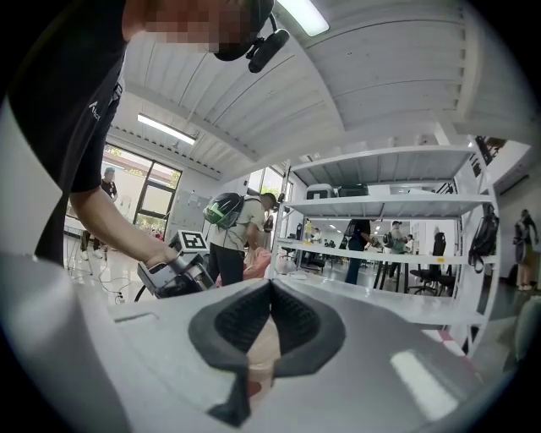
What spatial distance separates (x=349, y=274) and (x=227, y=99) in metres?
3.68

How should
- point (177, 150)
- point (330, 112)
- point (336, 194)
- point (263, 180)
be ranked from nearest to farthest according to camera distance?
point (336, 194)
point (330, 112)
point (177, 150)
point (263, 180)

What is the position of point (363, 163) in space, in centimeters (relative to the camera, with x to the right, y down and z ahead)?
(96.2, -53.7, 111.7)

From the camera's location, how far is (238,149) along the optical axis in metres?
2.78

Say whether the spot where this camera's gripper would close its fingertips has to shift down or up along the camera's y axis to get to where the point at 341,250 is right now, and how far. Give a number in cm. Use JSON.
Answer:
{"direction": "down", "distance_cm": 23.7}

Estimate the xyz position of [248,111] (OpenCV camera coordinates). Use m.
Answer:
(-0.414, -1.824, 1.869)

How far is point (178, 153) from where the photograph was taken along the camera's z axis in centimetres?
341.4

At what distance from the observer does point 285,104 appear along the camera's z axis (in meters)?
1.65

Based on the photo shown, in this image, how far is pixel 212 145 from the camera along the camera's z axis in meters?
2.98

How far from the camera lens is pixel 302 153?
7.797ft

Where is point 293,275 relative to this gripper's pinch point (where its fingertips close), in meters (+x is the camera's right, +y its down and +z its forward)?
(0.268, 0.662, 1.319)

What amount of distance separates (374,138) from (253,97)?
201.7 centimetres

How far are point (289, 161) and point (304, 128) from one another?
108.8 cm

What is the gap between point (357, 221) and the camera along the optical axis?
82.14 inches

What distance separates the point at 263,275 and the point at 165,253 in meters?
1.66

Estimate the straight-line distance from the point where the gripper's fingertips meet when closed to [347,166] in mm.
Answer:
1537

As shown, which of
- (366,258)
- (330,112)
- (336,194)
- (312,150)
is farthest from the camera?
(312,150)

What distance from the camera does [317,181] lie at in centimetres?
175.7

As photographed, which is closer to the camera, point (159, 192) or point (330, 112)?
point (330, 112)

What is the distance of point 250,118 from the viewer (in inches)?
80.28

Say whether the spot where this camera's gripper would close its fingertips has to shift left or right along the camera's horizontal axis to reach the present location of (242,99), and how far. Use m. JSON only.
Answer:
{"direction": "left", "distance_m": 0.471}

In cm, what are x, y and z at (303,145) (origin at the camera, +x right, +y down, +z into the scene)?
(61.5, -133.9, 223.3)

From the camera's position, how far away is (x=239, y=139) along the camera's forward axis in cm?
269.1

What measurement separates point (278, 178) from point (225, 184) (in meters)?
3.32

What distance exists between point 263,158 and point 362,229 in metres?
2.63

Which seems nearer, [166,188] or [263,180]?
[166,188]
